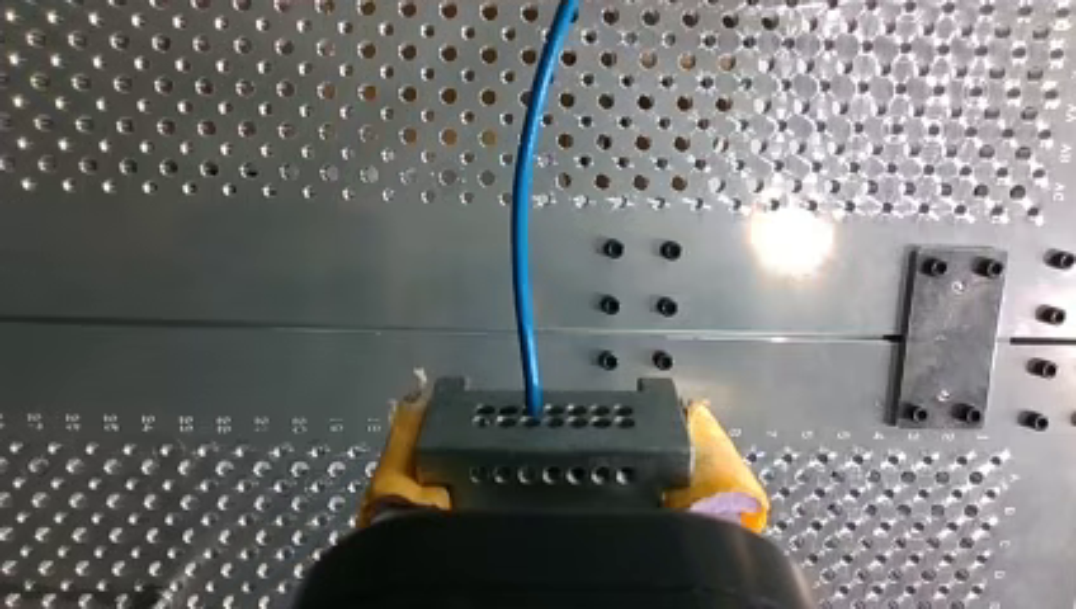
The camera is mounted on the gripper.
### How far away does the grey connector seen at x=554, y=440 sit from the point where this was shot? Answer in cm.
About 11.3 centimetres.

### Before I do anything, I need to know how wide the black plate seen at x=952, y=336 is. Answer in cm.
About 5.0 centimetres.

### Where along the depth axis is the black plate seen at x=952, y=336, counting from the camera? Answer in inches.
About 16.3 inches.

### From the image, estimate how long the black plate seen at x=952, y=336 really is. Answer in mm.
About 97 millimetres.

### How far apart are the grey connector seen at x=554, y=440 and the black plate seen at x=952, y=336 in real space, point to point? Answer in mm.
About 373 millimetres.

